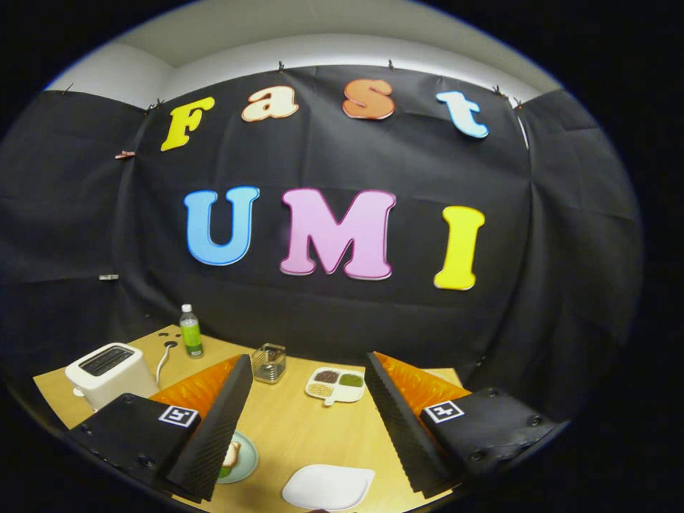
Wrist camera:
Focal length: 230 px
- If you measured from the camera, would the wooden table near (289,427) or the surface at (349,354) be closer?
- The wooden table near (289,427).
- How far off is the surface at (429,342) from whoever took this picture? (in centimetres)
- Around 72.4 cm.
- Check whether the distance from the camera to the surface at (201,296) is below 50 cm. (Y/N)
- N.
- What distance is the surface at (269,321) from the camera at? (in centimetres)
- Around 76.9 cm.
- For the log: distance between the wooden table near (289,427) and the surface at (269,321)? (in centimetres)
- Around 45.9 cm.
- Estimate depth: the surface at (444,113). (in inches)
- Around 26.3 in.
